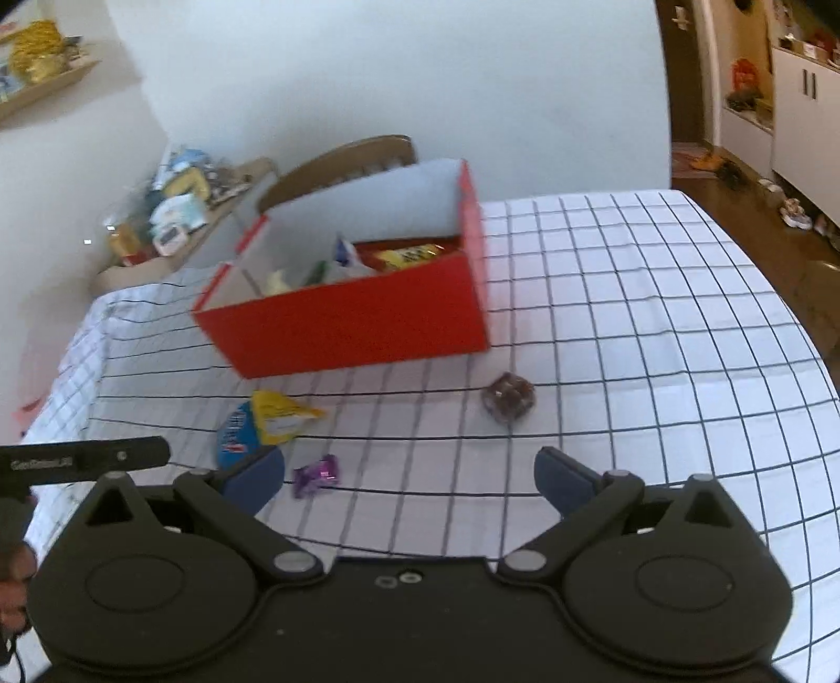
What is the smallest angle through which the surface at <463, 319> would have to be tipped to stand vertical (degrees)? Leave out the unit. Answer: 4
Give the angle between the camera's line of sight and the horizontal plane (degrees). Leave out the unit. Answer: 43
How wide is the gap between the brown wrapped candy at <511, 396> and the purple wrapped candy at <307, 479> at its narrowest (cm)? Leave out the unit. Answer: 13
